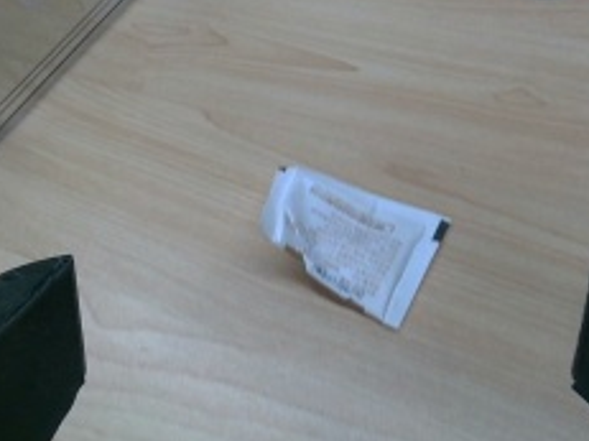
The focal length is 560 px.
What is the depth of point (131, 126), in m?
0.26
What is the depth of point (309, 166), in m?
0.23
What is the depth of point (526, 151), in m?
0.22
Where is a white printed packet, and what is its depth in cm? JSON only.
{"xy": [365, 238], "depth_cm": 20.4}
